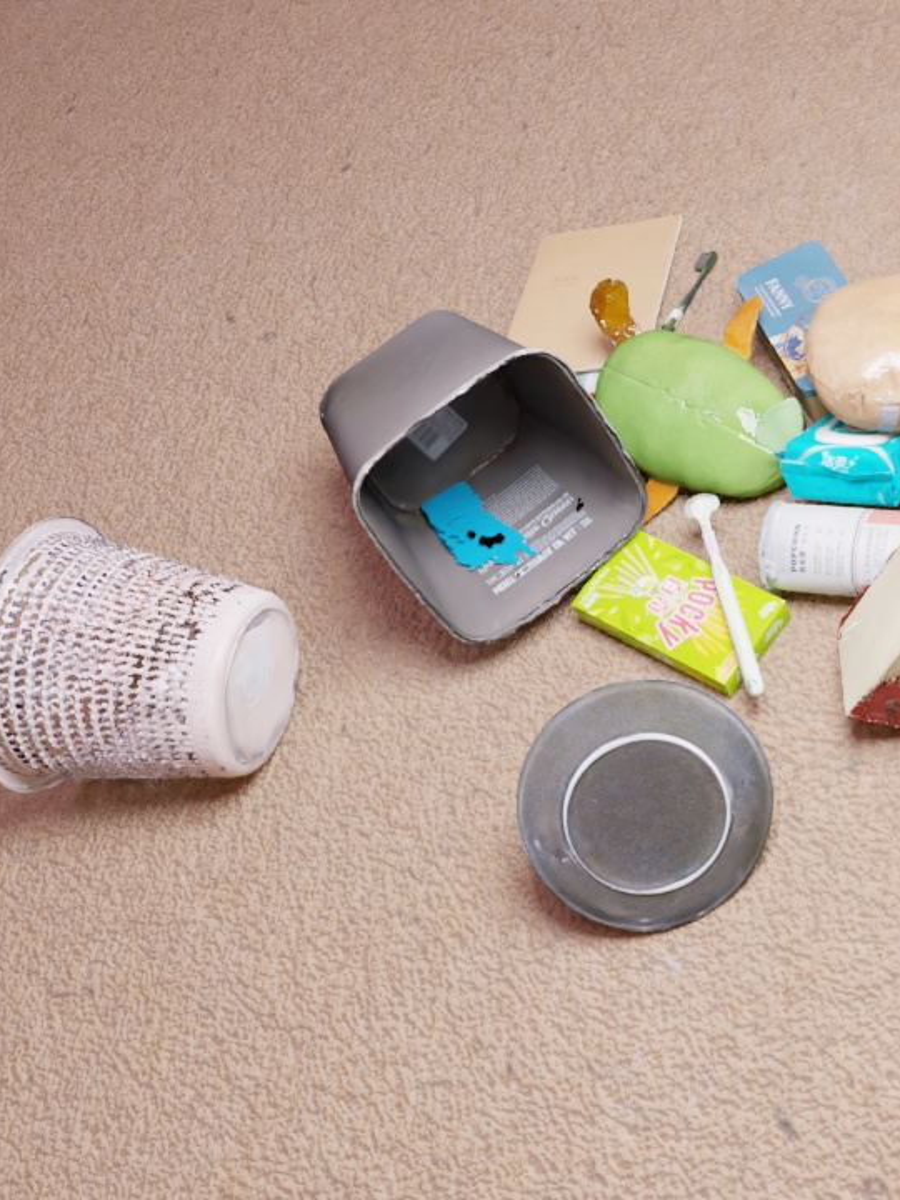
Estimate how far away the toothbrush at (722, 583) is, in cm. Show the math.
Opposite edges: (701, 493), (752, 697)
True size parallel to the image plane: about 16.1 cm
Apparent size = sqrt((752 - 701)^2 + (697 - 493)^2) = 210 px
Focal length: about 1530 px
Depth = focal length * true size / apparent size = 1530 * 16.1 / 210 = 117.3 cm
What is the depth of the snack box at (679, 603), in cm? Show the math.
Opposite edges: (598, 568), (763, 651)
True size parallel to the image plane: about 14.5 cm
Apparent size = sqrt((763 - 598)^2 + (651 - 568)^2) = 185 px
Depth = focal length * true size / apparent size = 1530 * 14.5 / 185 = 119.9 cm
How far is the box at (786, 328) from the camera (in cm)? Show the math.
Opposite edges: (744, 272), (825, 414)
True size parallel to the image plane: about 14.1 cm
Apparent size = sqrt((825 - 744)^2 + (414 - 272)^2) = 163 px
Depth = focal length * true size / apparent size = 1530 * 14.1 / 163 = 132.3 cm
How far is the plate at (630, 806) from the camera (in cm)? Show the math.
Opposite edges: (516, 806), (774, 806)
True size parallel to the image plane: about 17.6 cm
Apparent size = 774 - 516 = 258 px
Depth = focal length * true size / apparent size = 1530 * 17.6 / 258 = 104.4 cm
